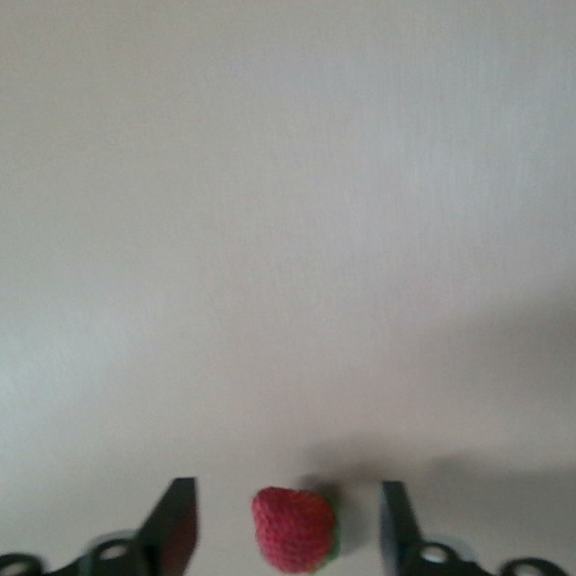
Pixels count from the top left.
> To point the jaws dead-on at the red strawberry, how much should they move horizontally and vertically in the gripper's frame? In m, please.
right by 0.002m, down by 0.007m
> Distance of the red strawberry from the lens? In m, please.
0.168m
